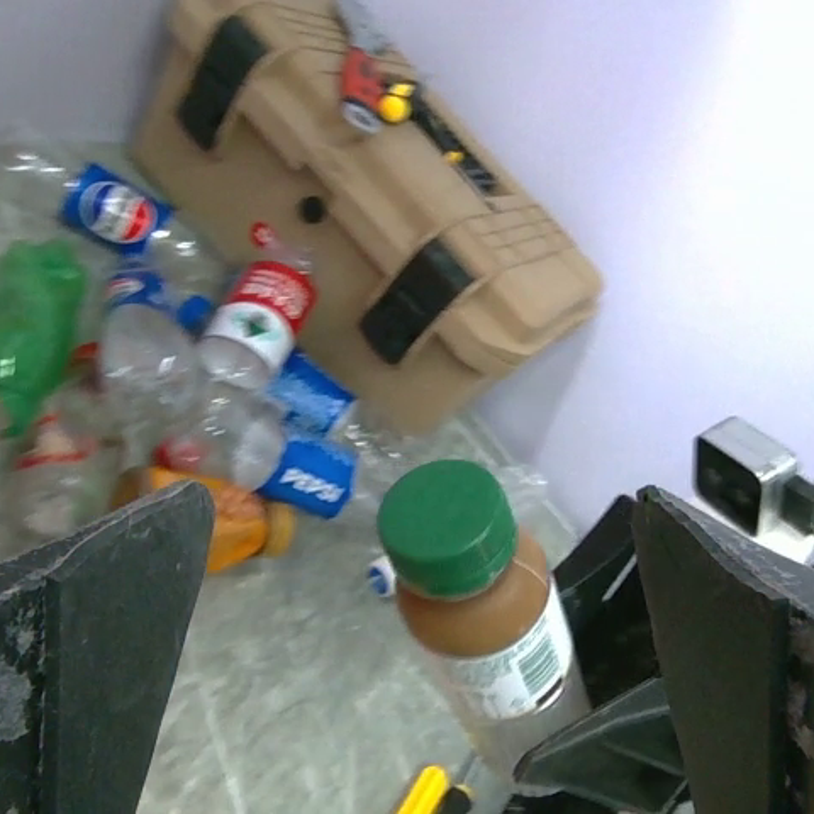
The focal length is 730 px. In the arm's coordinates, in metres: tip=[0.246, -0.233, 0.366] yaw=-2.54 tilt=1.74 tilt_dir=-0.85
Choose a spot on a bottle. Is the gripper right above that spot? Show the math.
Bottle: pixel (479, 602)
Spot straight below the gripper: below the image
Gap right in the image ≈ 0.056 m
Gap up in the image ≈ 0.031 m
Image right, in the arm's axes = (cos(yaw), sin(yaw)) = (cos(-2.54), sin(-2.54)) = (-0.824, -0.566)
Image up, in the arm's axes = (-sin(yaw), cos(yaw)) = (0.566, -0.824)
Move = gap right × image right + gap up × image up = 0.056 × (-0.824, -0.566) + 0.031 × (0.566, -0.824) = (-0.029, -0.057) m
New position = tip + move = (0.246, -0.233) + (-0.029, -0.057) = (0.217, -0.290) m
Distance to move = √((-0.029)² + (-0.057)²) = 0.064 m
Lined up (within 0.02 m)? 0.064 ≥ 0.02, so no
